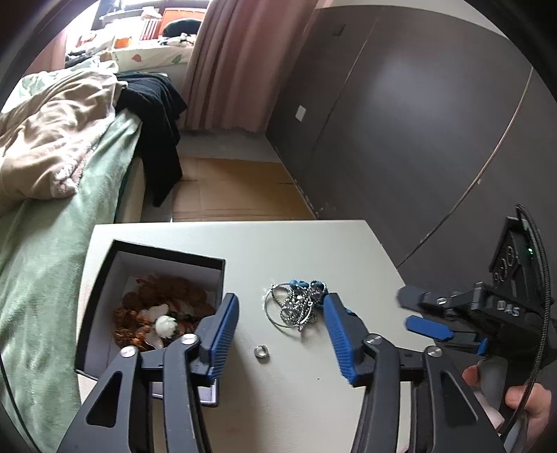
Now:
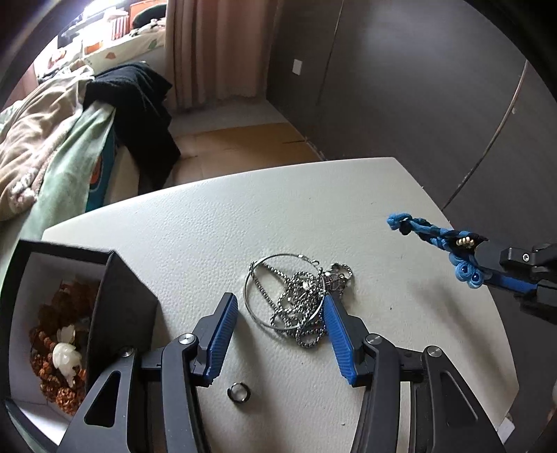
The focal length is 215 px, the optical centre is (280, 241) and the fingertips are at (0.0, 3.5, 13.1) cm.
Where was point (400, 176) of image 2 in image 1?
[366, 238]
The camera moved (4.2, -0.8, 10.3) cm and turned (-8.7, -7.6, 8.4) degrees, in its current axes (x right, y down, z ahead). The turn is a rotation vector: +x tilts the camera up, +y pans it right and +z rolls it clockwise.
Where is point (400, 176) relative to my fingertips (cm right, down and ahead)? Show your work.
Same point in image 1: (366, 238)
Lens distortion: too large to triangulate
Depth ≈ 21.7 cm
Right of the camera ≈ 14.3 cm
Down from the camera ≈ -7.8 cm
Offset = (right, down, depth) - fingertips = (14.3, -7.8, 21.7) - (0.0, 3.5, 13.1) = (14.3, -11.3, 8.6) cm
Between the fingers? no
